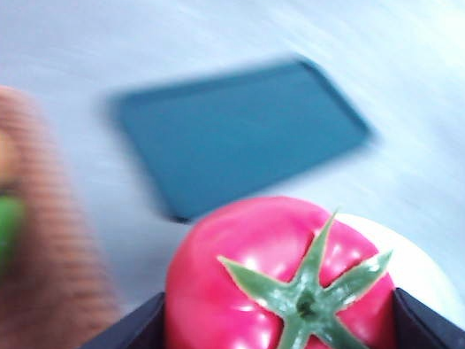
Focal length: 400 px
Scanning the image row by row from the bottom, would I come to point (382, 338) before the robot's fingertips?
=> Yes.
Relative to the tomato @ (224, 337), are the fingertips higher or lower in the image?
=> In the image, the fingertips appear higher than the tomato @ (224, 337).
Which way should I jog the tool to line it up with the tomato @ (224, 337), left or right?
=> That's left.
